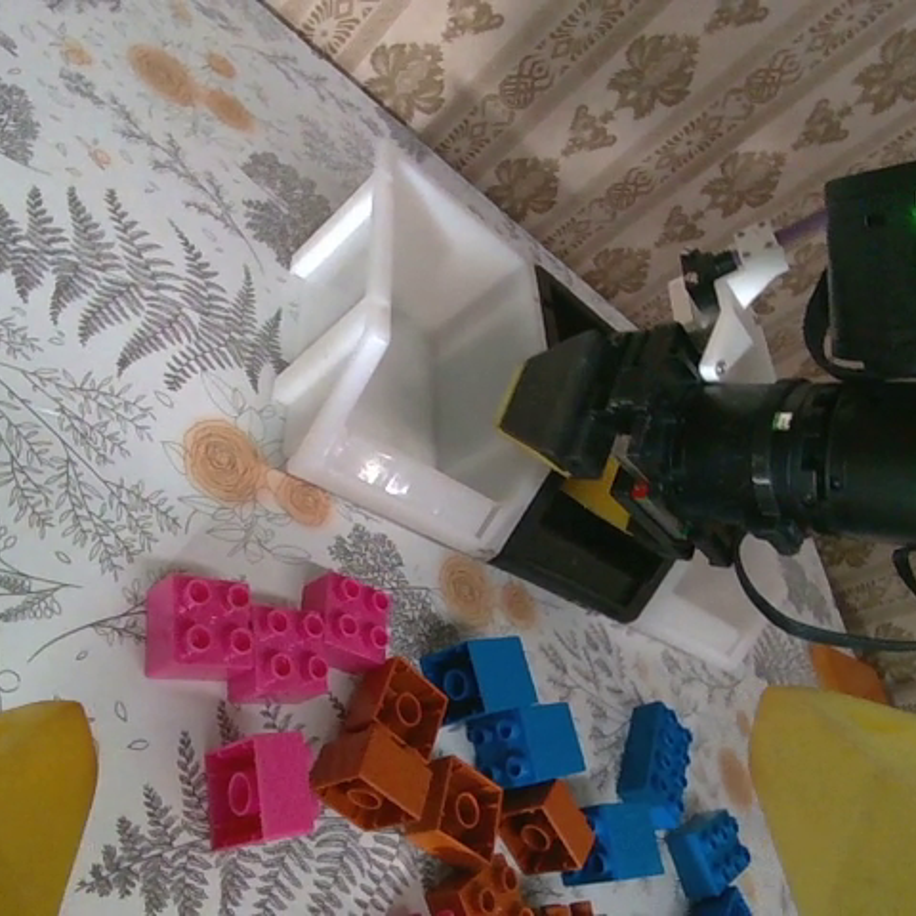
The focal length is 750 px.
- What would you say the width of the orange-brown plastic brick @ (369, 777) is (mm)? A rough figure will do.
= 41
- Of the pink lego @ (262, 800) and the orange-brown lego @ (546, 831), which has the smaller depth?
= pink lego
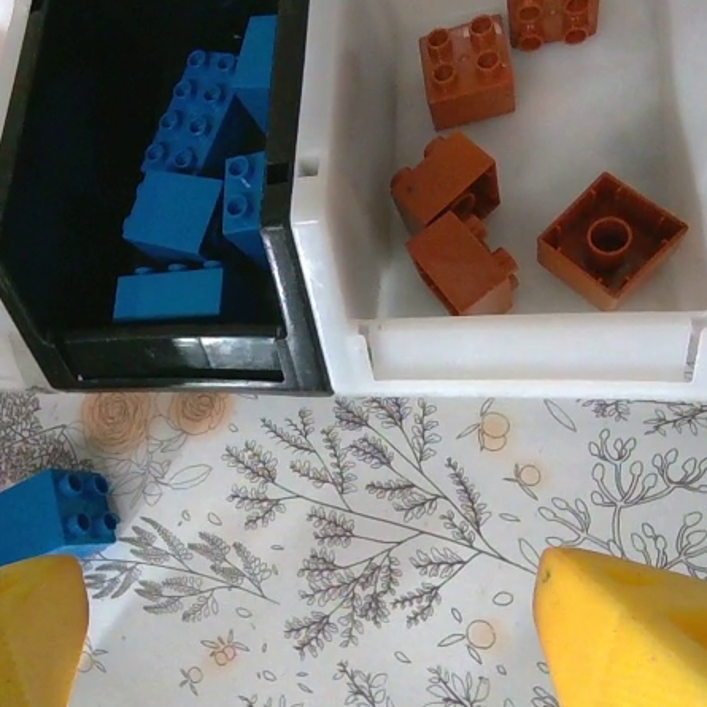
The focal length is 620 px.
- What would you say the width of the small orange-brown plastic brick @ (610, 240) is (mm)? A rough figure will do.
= 34
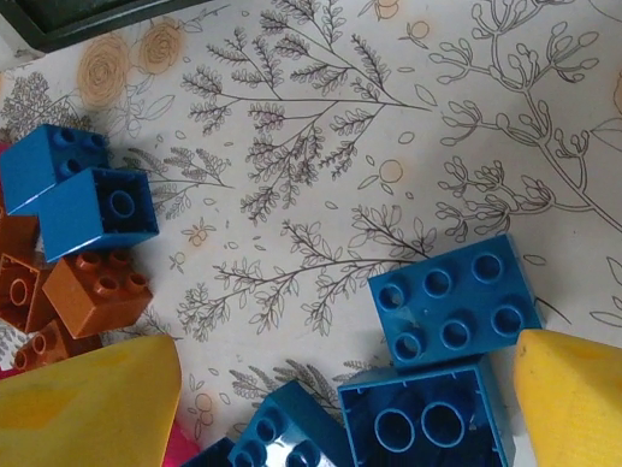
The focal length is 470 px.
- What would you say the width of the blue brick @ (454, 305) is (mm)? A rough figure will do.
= 30
